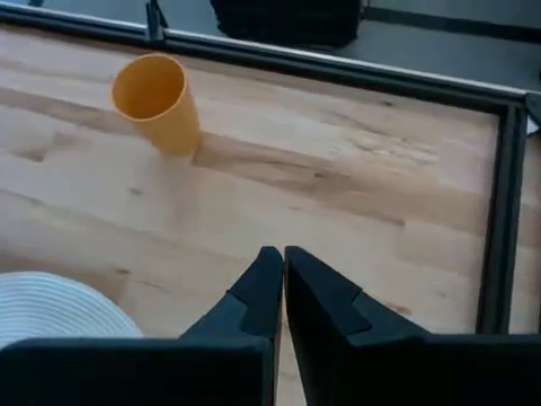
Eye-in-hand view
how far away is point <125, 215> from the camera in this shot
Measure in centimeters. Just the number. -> 42.4
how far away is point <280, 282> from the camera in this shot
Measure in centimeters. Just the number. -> 8.0
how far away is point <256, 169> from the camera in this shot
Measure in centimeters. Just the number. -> 43.1
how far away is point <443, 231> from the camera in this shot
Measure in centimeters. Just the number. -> 39.0
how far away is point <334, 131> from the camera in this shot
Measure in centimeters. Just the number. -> 44.0
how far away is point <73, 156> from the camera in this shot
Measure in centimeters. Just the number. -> 45.7
